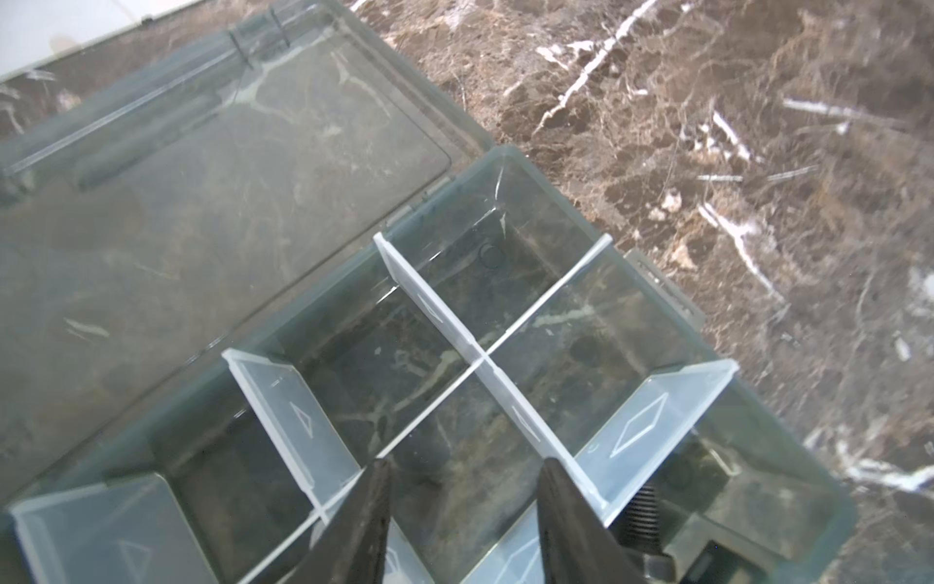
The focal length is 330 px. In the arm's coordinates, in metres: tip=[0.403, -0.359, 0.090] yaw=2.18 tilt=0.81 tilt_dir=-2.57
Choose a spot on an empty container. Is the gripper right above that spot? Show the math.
Empty container: at (470, 485)
Going straight down, the gripper lands at: (459, 450)
Gap right in the picture ≈ 0.006 m
Gap up in the picture ≈ -0.015 m
Picture right, in the arm's axes = (cos(yaw), sin(yaw)) = (cos(2.18), sin(2.18)) = (-0.572, 0.820)
Picture up, in the arm's axes = (-sin(yaw), cos(yaw)) = (-0.820, -0.572)
Move = gap right × picture right + gap up × picture up = 0.006 × (-0.572, 0.820) + (-0.015) × (-0.820, -0.572) = (0.009, 0.013) m
Target = tip + move = (0.403, -0.359) + (0.009, 0.013) = (0.412, -0.346) m
Length of the move = √(0.009² + 0.013²) = 0.016 m
Lined up (within 0.02 m)? 0.016 < 0.02, so yes
